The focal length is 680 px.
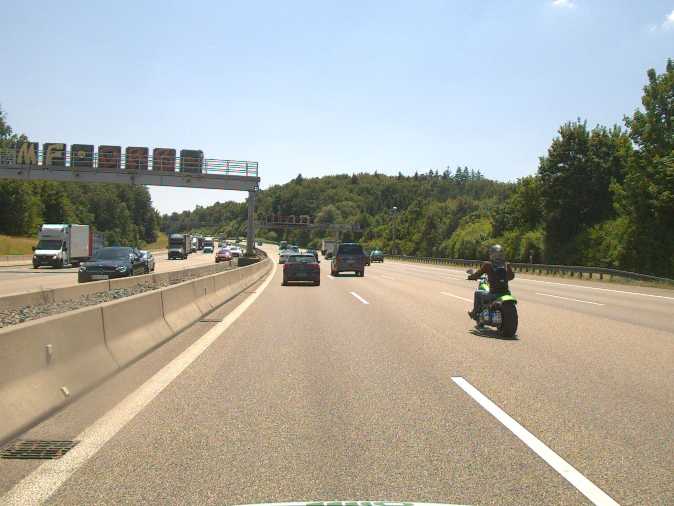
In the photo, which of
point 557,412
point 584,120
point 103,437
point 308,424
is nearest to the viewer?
point 103,437

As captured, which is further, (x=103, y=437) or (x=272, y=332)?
(x=272, y=332)

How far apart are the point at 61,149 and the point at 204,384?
145 feet

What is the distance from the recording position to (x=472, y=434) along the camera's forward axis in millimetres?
5762

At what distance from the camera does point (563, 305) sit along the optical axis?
19.6m

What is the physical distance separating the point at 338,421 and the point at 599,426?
234cm

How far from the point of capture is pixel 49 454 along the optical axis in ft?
16.7

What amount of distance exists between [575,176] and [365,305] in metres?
44.1

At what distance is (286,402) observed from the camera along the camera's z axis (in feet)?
22.6

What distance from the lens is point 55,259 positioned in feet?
169

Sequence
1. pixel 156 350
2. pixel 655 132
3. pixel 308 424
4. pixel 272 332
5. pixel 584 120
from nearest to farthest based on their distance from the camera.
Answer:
pixel 308 424 < pixel 156 350 < pixel 272 332 < pixel 655 132 < pixel 584 120

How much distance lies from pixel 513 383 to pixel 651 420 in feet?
6.04

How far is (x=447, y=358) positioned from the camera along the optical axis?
10.0 m

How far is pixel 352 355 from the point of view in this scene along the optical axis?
10.2 m

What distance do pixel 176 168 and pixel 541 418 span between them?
44.0m

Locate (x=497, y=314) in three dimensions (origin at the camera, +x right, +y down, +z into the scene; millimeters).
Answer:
(2880, 1055, 12253)

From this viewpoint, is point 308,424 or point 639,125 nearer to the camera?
point 308,424

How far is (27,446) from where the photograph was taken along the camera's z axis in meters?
5.36

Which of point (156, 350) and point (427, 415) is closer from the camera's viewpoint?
point (427, 415)

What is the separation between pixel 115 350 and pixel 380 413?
12.7ft

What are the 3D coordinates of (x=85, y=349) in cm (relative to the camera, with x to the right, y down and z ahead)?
(-282, 103, 758)

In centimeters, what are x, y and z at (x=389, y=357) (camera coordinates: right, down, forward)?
(77, 146, 998)

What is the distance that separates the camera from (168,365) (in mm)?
9031
